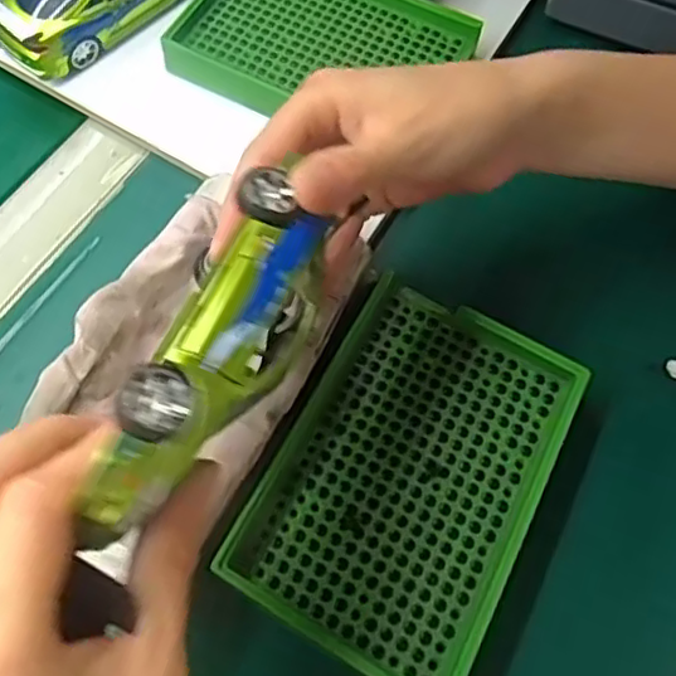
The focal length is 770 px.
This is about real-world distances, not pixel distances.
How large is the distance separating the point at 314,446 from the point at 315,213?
0.11 metres

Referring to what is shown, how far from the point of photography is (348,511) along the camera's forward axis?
0.30m

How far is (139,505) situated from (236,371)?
4.0cm

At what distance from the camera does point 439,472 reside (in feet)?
1.02

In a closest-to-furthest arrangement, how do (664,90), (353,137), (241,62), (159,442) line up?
(159,442) < (353,137) < (664,90) < (241,62)

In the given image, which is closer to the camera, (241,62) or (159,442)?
(159,442)

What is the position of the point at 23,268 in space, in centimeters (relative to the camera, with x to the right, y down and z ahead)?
(-14.5, -3.2, 34.6)

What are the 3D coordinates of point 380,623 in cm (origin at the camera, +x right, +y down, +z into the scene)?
(1.4, 9.7, 29.1)

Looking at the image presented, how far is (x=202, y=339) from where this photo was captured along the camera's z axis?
0.20m

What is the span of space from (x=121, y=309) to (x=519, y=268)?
7.84 inches

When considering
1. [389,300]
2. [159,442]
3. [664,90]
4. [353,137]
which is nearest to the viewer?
[159,442]

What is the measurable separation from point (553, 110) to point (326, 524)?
0.17 metres

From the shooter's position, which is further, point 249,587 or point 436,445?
point 436,445

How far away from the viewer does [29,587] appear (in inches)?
6.80

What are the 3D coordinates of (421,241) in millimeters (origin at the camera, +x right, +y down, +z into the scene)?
(42, -51, 398)

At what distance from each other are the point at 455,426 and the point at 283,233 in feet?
0.42

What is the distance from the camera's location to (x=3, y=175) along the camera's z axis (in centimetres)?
36.6

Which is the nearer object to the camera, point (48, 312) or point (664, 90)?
point (664, 90)

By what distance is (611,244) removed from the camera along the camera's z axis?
1.255 feet

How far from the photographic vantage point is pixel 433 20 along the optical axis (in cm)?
38.4

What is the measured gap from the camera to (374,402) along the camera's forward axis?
1.049 feet

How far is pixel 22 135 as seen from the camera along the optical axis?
0.38m

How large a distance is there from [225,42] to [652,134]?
0.21 metres
